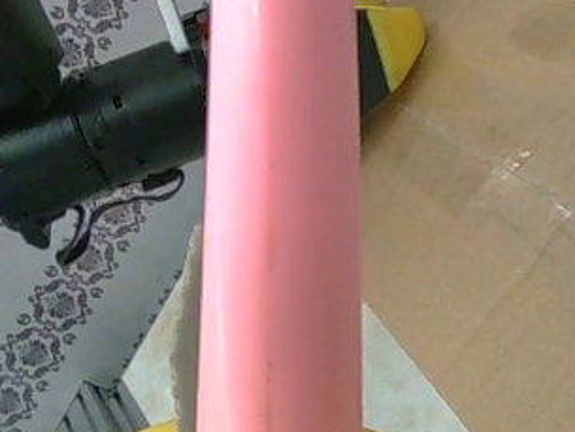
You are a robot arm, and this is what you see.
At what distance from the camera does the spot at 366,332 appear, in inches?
Approx. 20 inches.

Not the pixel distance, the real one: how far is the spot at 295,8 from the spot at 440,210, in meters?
Approx. 0.21 meters.

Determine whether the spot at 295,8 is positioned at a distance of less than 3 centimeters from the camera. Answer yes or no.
No.

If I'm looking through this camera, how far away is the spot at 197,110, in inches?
Approx. 13 inches.

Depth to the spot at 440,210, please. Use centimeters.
Approx. 26 centimeters.

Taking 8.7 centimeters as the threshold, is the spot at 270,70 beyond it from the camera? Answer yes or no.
No.

